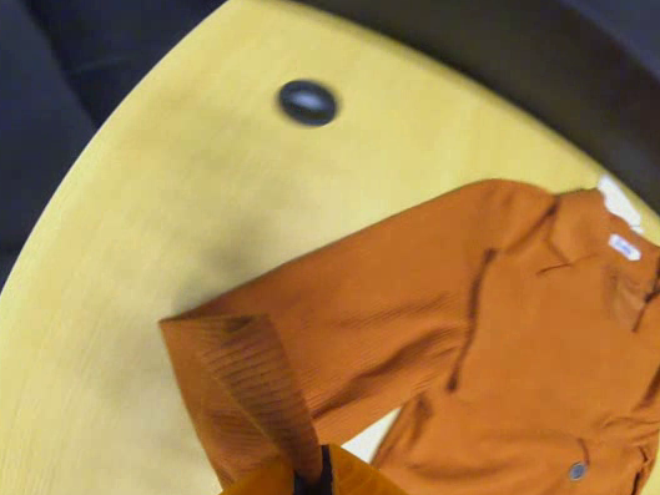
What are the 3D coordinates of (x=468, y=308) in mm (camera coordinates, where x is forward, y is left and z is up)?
(295, -109, -52)

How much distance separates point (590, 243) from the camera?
322 mm

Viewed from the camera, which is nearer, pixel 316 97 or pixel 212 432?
pixel 212 432

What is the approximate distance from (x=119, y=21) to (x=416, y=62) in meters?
0.343

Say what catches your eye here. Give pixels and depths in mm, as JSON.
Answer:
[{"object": "worktop", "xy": [121, 241], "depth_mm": 254}]

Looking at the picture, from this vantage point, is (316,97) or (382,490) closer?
(382,490)

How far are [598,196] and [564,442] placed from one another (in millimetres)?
269

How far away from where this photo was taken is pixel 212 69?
319 mm

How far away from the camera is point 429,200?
0.319 m

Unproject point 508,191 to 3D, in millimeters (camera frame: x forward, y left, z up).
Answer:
(336, -162, 61)

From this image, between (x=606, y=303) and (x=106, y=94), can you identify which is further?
(x=106, y=94)

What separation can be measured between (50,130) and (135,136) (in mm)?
329

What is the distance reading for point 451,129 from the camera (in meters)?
0.348

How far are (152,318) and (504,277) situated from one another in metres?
0.271

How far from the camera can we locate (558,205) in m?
0.333

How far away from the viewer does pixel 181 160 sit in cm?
28.4

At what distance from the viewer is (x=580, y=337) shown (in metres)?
0.302

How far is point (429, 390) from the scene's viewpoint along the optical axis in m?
0.270
